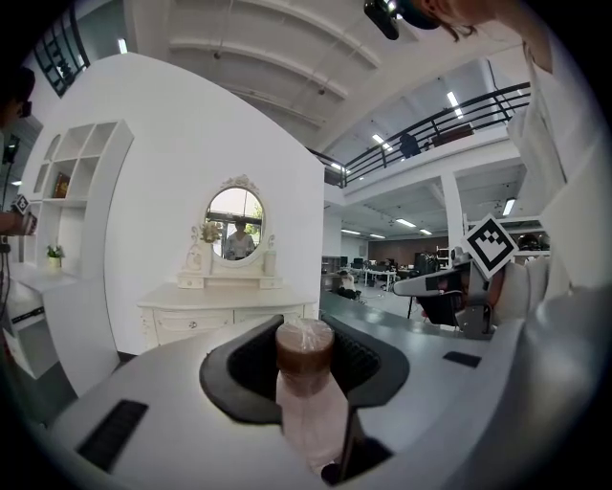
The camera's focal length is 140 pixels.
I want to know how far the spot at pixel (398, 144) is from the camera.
About 279.3 cm.
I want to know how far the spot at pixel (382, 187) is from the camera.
About 280.3 cm.
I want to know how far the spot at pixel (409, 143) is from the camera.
About 245.4 cm.
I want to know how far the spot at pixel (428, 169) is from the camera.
About 202.1 cm.
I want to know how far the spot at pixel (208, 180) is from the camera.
About 91.6 cm.
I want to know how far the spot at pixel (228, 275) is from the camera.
About 94.1 cm.
